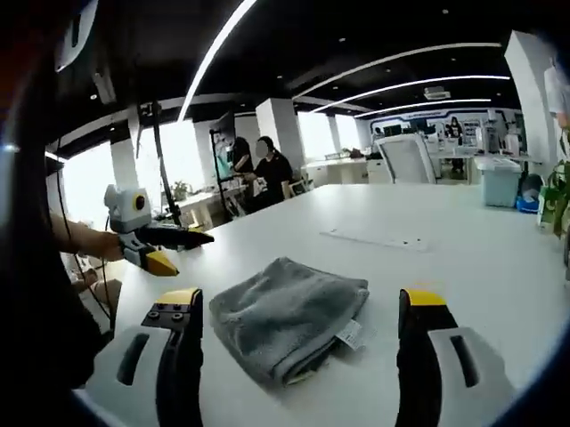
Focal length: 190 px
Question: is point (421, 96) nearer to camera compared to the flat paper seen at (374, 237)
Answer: Nope

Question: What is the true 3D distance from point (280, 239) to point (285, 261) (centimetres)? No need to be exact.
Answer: My estimate is 21 cm.

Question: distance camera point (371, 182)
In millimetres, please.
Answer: Around 2715 mm.

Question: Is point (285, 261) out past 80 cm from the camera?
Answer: Nope

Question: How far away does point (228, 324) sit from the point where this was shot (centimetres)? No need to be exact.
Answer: 19 cm.

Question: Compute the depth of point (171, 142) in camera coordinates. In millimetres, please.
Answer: It's 3597 mm away.

